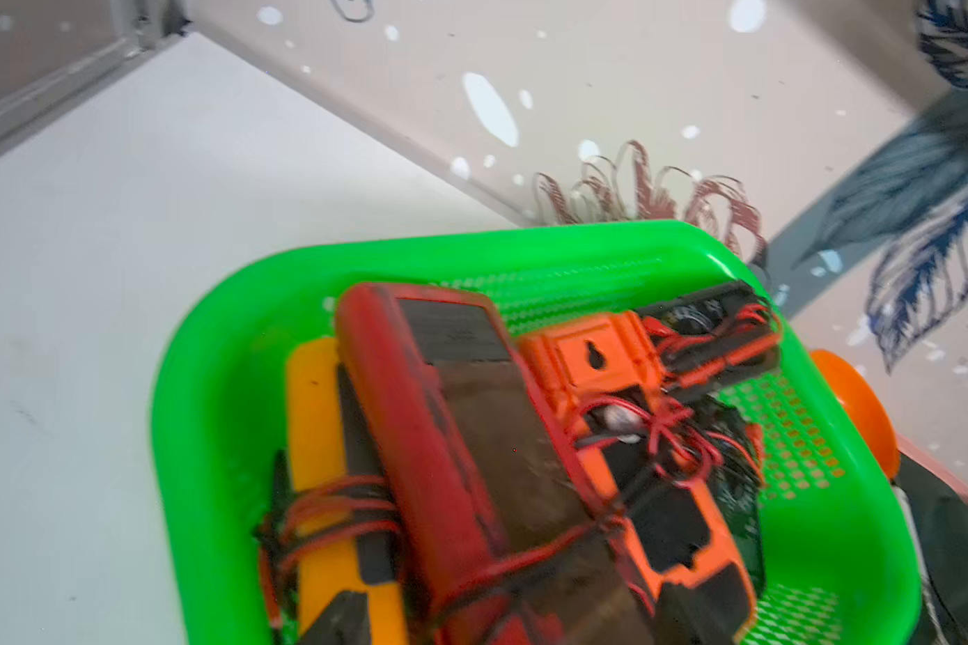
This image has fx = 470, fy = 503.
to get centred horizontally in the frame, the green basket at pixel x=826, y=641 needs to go left.
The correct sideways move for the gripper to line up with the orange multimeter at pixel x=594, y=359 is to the right.
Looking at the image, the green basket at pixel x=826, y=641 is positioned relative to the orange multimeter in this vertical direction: down.
